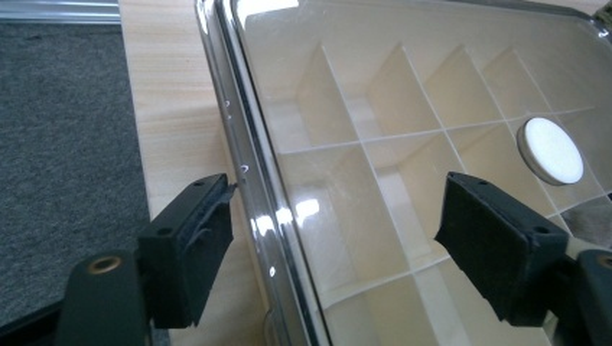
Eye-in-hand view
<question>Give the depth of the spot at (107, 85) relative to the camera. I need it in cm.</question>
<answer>83.2 cm</answer>
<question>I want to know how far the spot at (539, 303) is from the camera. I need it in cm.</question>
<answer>6.8 cm</answer>
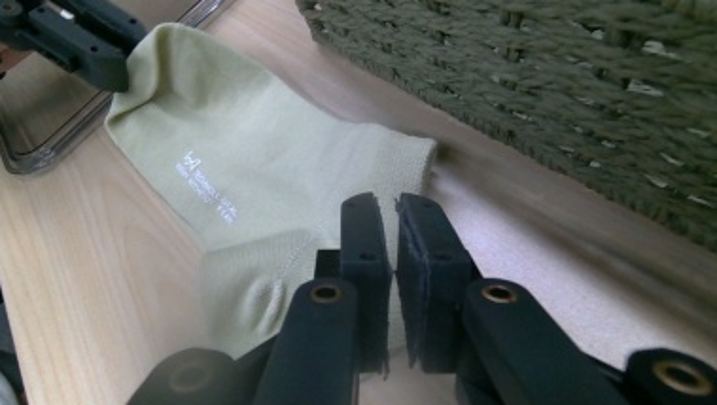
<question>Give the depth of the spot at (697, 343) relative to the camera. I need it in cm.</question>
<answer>10.5 cm</answer>
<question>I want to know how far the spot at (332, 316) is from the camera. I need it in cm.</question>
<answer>6.0 cm</answer>
